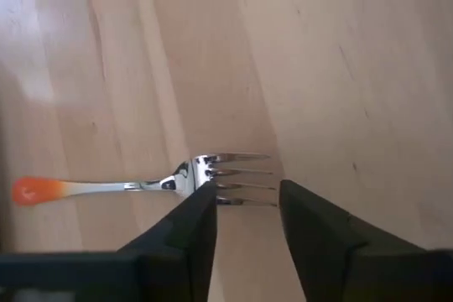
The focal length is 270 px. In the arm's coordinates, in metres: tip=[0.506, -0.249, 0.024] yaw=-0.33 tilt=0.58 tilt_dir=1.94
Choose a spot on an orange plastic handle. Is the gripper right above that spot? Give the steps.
Orange plastic handle: at (35, 190)
Going straight down, the gripper lands at: (259, 192)
Error right in the image ≈ -0.164 m
Error up in the image ≈ -0.005 m
Image right, in the arm's axes = (cos(yaw), sin(yaw)) = (cos(-0.33), sin(-0.33)) = (0.946, -0.324)
Image up, in the arm's axes = (-sin(yaw), cos(yaw)) = (0.324, 0.946)
Move = error right × image right + error up × image up = -0.164 × (0.946, -0.324) + (-0.005) × (0.324, 0.946) = (-0.157, 0.048) m
Goal = tip + move = (0.506, -0.249) + (-0.157, 0.048) = (0.349, -0.201) m
Distance to move = √((-0.157)² + 0.048²) = 0.164 m
Lined up (within 0.02 m)? 0.164 ≥ 0.02, so no
